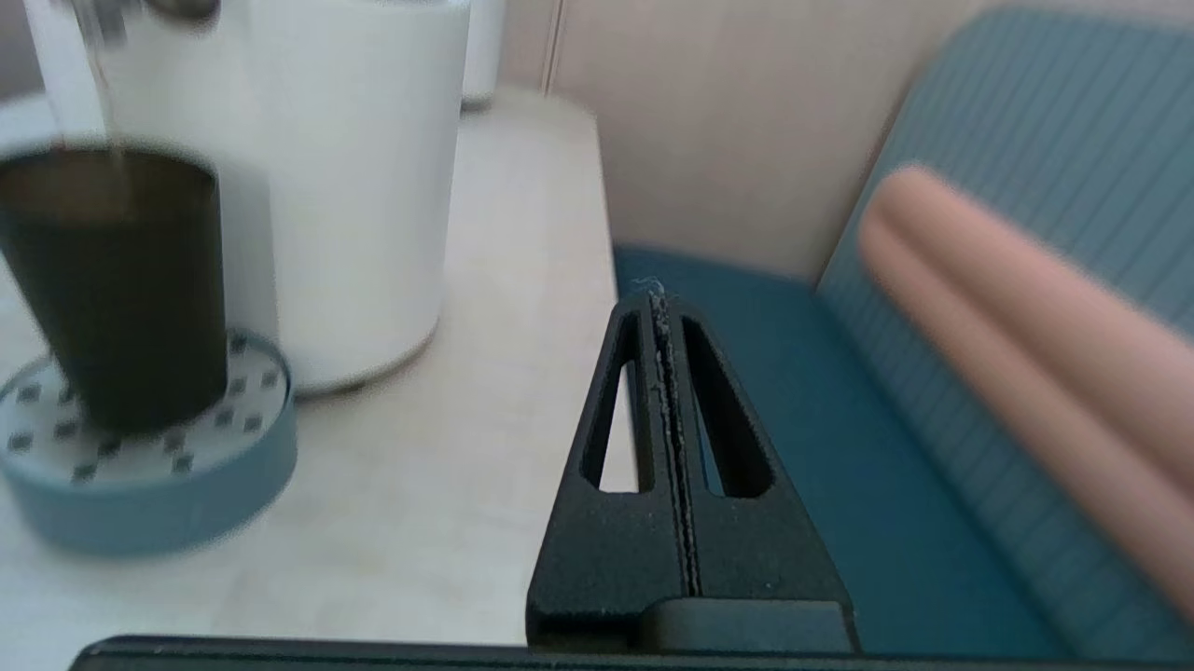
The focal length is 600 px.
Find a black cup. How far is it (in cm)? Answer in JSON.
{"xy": [109, 229], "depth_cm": 21.4}
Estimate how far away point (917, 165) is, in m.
1.09
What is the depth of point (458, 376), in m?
0.42
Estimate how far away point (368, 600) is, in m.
0.27
